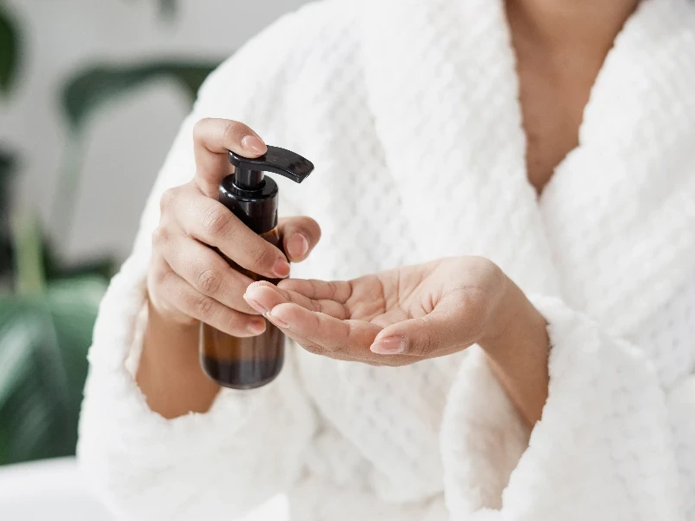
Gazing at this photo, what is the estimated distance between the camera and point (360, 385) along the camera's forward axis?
769 millimetres

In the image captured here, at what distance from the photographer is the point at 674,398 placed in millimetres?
800

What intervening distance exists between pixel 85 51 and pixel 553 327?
1270mm

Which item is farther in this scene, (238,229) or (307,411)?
(307,411)

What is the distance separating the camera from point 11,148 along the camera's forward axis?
166cm

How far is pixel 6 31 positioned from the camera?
147 cm

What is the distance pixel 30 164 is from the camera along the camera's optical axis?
1.69m

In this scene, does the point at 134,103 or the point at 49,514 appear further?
the point at 134,103

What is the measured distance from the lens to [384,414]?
30.6 inches

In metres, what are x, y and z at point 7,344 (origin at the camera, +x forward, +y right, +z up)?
(1.31, -0.57, -0.14)

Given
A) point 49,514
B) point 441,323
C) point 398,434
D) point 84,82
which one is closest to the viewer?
point 441,323

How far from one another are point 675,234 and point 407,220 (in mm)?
283

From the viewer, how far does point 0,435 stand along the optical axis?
1268mm

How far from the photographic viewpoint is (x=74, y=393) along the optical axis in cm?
129

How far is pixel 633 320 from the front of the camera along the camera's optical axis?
786mm

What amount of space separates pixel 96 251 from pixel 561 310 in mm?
1308

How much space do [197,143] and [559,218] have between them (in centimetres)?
41

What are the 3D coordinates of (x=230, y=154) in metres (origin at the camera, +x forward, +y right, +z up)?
(0.54, -0.08, 0.07)

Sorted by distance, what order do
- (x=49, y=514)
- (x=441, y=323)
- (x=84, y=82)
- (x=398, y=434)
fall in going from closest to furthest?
1. (x=441, y=323)
2. (x=398, y=434)
3. (x=49, y=514)
4. (x=84, y=82)

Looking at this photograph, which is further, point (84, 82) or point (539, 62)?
point (84, 82)

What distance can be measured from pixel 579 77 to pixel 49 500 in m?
0.83

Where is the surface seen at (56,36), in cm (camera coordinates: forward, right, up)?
(160, -60, 46)

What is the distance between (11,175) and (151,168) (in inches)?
11.3
